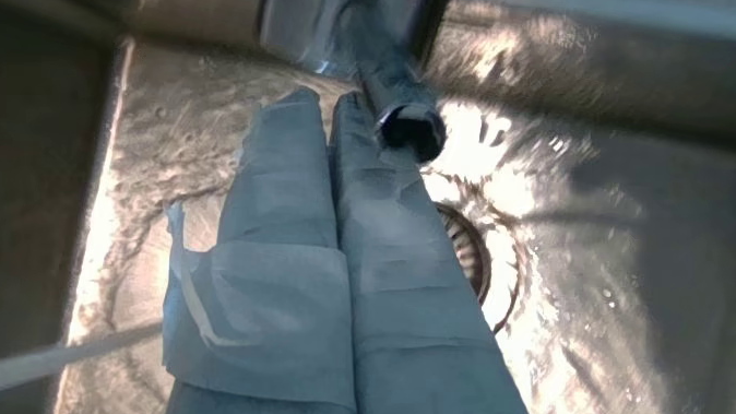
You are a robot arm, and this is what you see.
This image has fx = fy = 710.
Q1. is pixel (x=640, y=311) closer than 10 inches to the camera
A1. Nope.

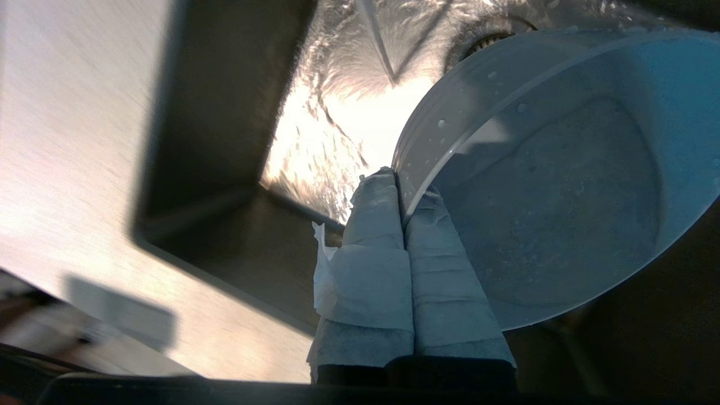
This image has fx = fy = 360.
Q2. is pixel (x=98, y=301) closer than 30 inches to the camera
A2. Yep.

